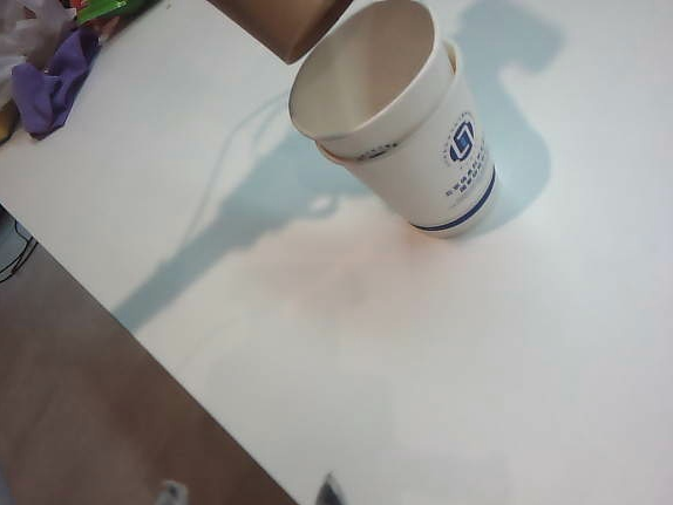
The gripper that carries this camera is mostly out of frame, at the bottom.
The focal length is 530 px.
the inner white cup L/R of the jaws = right
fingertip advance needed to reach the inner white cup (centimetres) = 21
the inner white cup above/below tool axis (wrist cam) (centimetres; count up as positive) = +3
